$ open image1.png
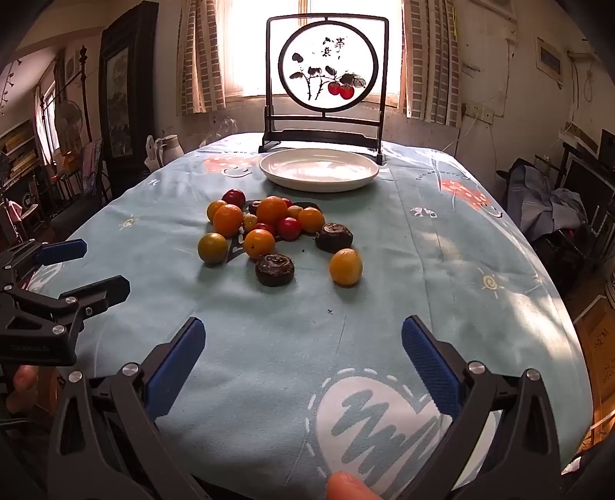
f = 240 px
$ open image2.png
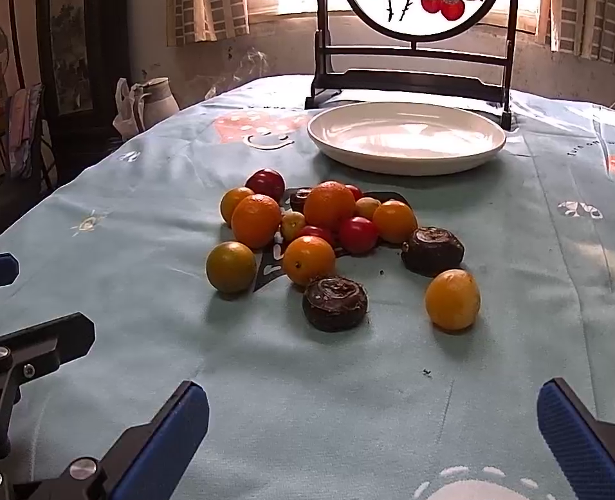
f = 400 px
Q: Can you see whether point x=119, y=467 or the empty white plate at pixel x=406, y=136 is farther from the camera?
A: The empty white plate at pixel x=406, y=136 is the more distant one.
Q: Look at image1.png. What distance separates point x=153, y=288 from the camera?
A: Roughly 24.1 centimeters from the viewpoint.
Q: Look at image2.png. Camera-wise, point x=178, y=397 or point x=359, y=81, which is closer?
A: It looks like point x=178, y=397 is nearer.
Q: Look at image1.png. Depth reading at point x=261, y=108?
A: 119.1 centimeters from the camera.
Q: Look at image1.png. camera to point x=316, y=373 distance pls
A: Around 16.7 centimeters.
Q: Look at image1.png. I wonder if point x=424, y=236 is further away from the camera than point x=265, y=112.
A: no
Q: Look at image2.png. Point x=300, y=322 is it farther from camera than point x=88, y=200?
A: no
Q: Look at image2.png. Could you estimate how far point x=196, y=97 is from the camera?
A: 154.0 centimeters, roughly.
